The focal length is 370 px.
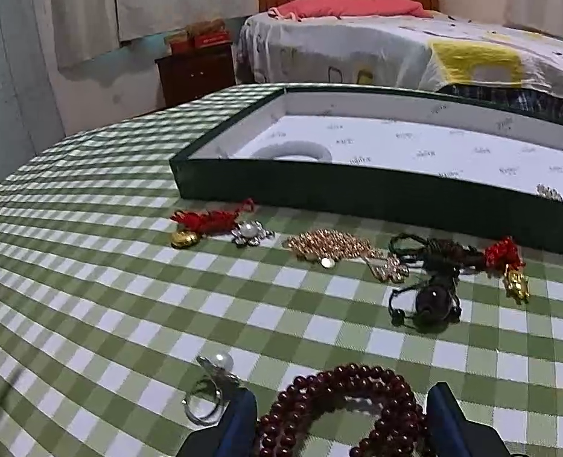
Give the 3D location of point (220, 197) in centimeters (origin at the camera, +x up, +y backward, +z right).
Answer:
(2.4, -27.2, -4.5)

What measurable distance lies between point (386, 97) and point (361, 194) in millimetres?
209

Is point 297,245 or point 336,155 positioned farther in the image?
point 336,155

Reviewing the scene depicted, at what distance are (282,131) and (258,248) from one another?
0.20 metres

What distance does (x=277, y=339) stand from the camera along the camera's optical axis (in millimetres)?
160

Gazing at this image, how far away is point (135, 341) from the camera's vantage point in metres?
0.17

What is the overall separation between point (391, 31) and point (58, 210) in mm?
680

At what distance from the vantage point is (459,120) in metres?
0.35

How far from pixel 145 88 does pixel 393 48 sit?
217.0 cm

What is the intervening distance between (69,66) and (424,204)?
2668mm

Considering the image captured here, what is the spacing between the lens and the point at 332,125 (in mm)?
384

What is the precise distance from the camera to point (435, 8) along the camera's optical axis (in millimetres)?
2431

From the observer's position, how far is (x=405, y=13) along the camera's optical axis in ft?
6.40

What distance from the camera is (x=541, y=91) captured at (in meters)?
0.61

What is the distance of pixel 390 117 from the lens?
0.38 m

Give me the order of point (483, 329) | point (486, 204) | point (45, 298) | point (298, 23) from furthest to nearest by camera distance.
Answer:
point (298, 23) > point (45, 298) > point (486, 204) > point (483, 329)

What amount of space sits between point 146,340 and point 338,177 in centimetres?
14.1

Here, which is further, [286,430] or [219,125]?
[219,125]

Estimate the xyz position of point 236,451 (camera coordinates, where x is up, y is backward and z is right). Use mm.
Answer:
(-59, -87, -14)

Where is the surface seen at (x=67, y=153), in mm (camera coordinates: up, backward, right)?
(132, -504, -335)

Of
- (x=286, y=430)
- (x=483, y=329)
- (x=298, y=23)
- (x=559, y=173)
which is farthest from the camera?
(x=298, y=23)

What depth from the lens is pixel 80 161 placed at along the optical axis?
1.496ft

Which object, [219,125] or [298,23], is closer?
[219,125]
